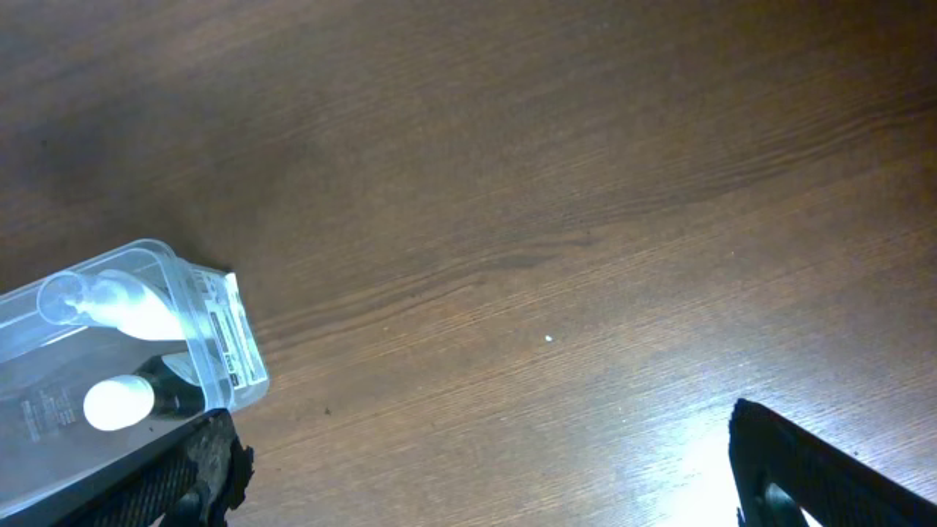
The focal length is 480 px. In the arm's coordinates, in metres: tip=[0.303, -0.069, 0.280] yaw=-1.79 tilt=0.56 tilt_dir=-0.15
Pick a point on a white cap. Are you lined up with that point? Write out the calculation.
White cap: at (122, 397)
Going straight down, the gripper lands at: (482, 350)
Error right in the image ≈ -0.217 m
Error up in the image ≈ -0.025 m
Image right, in the arm's axes = (cos(yaw), sin(yaw)) = (cos(-1.79), sin(-1.79)) = (-0.217, -0.976)
Image up, in the arm's axes = (-sin(yaw), cos(yaw)) = (0.976, -0.217)
Move = error right × image right + error up × image up = -0.217 × (-0.217, -0.976) + (-0.025) × (0.976, -0.217) = (0.023, 0.217) m
Goal = tip + move = (0.303, -0.069) + (0.023, 0.217) = (0.326, 0.148) m
Distance to move = √(0.023² + 0.217²) = 0.218 m
Lined up (within 0.02 m)? 0.218 ≥ 0.02, so no
